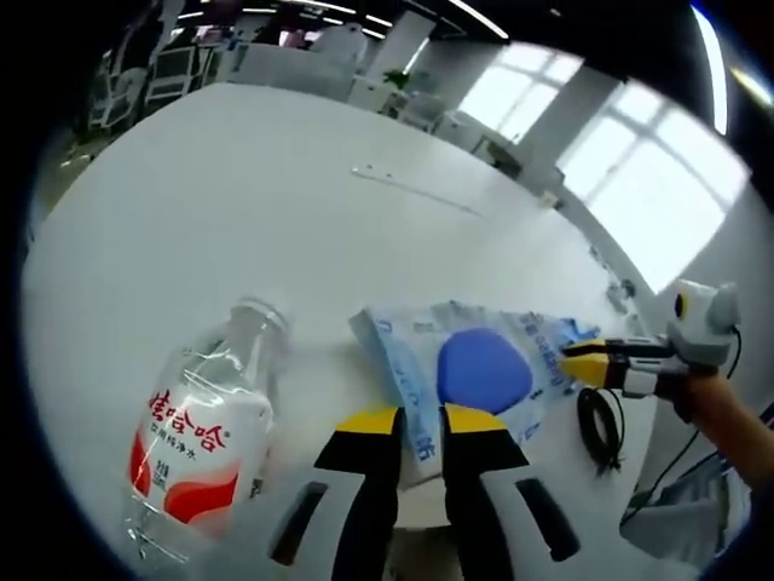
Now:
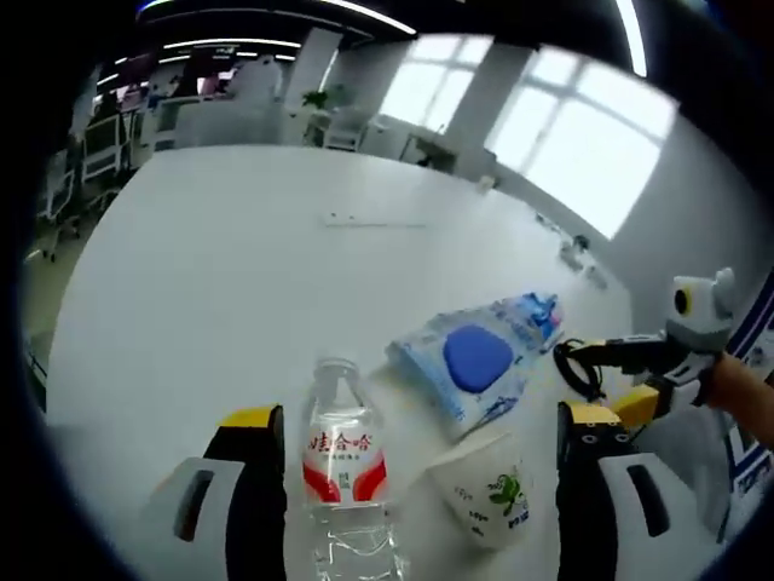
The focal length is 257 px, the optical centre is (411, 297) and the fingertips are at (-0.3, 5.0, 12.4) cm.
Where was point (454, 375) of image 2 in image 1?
[441, 388]
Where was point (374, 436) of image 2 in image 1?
[236, 436]
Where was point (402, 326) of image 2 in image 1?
[395, 300]
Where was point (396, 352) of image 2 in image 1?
[365, 328]
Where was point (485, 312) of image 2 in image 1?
[513, 321]
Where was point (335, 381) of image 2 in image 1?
[253, 337]
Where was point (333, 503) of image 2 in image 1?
[139, 492]
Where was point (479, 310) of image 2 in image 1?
[506, 315]
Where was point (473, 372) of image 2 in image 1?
[471, 391]
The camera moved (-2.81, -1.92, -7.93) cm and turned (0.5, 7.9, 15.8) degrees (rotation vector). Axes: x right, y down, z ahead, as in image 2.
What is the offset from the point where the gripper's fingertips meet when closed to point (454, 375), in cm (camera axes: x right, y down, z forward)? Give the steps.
Same point in image 1: (441, 388)
Lens distortion: small
Without the rotation = (441, 388) rotated by (-0.5, -7.9, -15.8) degrees = (430, 383)
Parallax in x = 430 − 454 = -24 px
Pixels from centre = 430 − 411 = 19 px
Depth = (focal length × move right − pixels from centre × move ahead) / parallax = (257 × (-2.81) − 19 × (-7.93)) / (-24) = (-722.17 − (-150.67)) / (-24) = -571.5 / (-24) = 23.8 cm
Right of the camera ≈ 4.1 cm
Down from the camera ≈ 7.6 cm
Offset = (right, down, depth) − fingertips = (4.1, 7.6, 23.8) − (-0.3, 5.0, 12.4) = (4.4, 2.6, 11.4) cm
If I closed now, would that point be between the fingertips? no
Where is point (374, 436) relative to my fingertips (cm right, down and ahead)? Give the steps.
Same point in image 1: (236, 436)
Lens distortion: too large to triangulate
Estimated depth ≈ 13.0 cm
Right of the camera ≈ -2.2 cm
Down from the camera ≈ 7.9 cm
Offset = (right, down, depth) − fingertips = (-2.2, 7.9, 13.0) − (-0.3, 5.0, 12.4) = (-1.9, 2.9, 0.6) cm
If I closed now, would that point be between the fingertips? no
